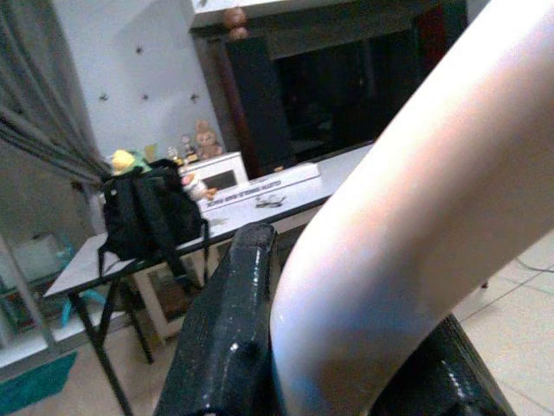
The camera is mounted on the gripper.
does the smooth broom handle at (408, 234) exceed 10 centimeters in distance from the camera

No.

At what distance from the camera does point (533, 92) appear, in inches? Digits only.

2.1

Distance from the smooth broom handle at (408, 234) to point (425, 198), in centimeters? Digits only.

0.7

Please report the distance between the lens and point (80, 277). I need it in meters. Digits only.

1.007

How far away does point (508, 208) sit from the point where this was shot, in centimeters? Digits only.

6.0

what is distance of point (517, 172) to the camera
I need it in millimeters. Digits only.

58

